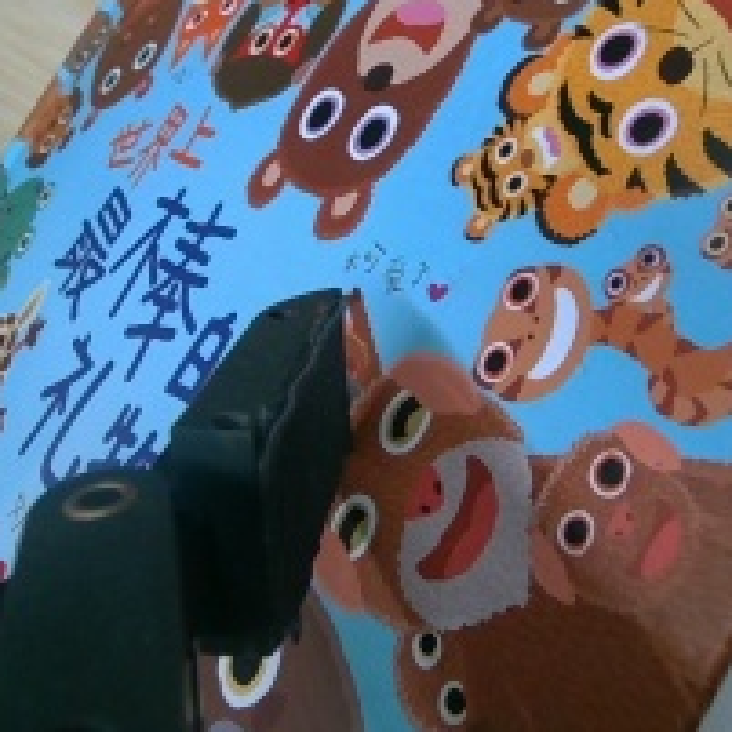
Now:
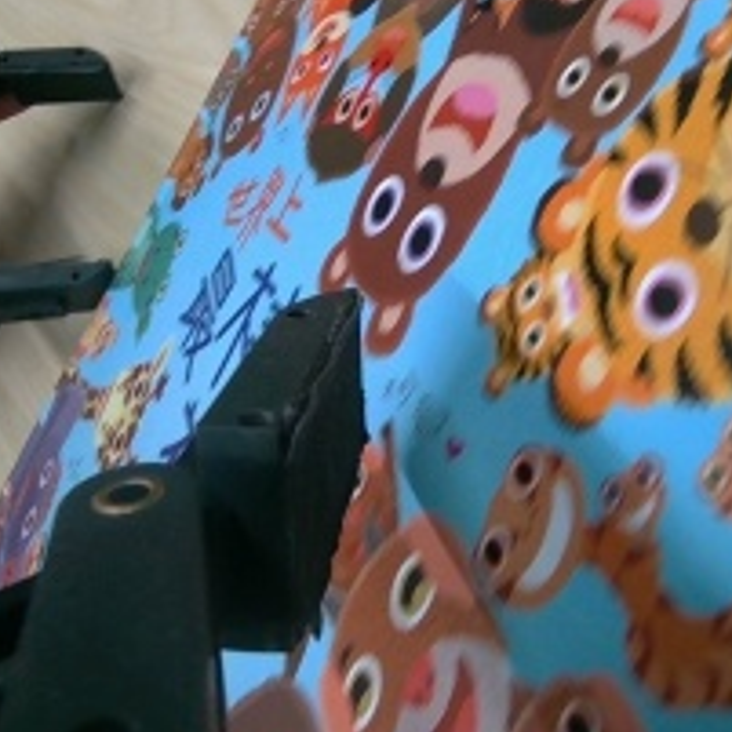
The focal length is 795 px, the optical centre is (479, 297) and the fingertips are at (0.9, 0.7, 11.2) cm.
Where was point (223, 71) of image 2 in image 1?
[86, 32]
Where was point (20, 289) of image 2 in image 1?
out of view
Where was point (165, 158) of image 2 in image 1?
[3, 129]
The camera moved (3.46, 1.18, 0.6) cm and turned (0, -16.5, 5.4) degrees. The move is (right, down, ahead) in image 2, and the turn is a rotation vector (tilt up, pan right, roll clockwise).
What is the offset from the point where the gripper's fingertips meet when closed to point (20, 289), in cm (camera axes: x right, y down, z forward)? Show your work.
In image 1: out of view, so can't triangulate
Depth ≈ 26.4 cm
Right of the camera ≈ -15.4 cm
Down from the camera ≈ -0.3 cm
Offset = (right, down, depth) − fingertips = (-15.4, -0.3, 26.4) − (0.9, 0.7, 11.2) = (-16.3, -1.0, 15.2) cm
Is that point where the fingertips would close? no
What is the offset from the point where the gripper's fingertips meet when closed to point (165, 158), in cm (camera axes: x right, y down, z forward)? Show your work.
In image 1: (3, 129)
Lens distortion: small
Corrected for the turn = (3, 129) rotated by (0, 16.5, -5.4) degrees = (263, 179)
Shift in x = 263 − 165 = 98 px
Pixels from centre = 263 − 479 = -216 px
Depth = (focal length × move right − pixels from centre × move ahead) ÷ shift = (795 × 3.46 − (-216) × 0.6) ÷ 98 = (2750.7 − (-129.6)) ÷ 98 = 2880.3 ÷ 98 = 29.4 cm
Right of the camera = (x − centre x) × depth ÷ focal length = (165 − 479) × 29.4 ÷ 795 = -11.6 cm
Down from the camera = (y − centre y) × depth ÷ focal length = (158 − 297) × 29.4 ÷ 795 = -5.1 cm
Offset = (right, down, depth) − fingertips = (-11.6, -5.1, 29.4) − (0.9, 0.7, 11.2) = (-12.5, -5.8, 18.2) cm
Is that point where the fingertips would close? no
